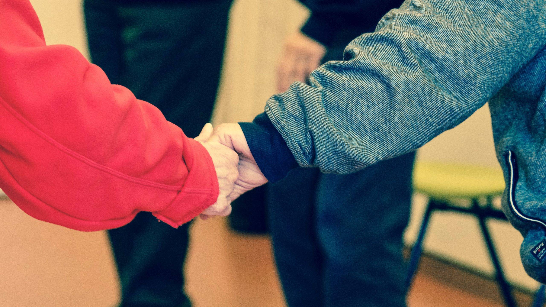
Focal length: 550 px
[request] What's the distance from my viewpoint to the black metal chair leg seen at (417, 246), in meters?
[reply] 2.300 meters
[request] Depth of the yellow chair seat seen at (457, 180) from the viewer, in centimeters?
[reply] 218.7 centimeters
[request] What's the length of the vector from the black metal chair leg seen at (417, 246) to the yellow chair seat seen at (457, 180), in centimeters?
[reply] 32.9 centimeters
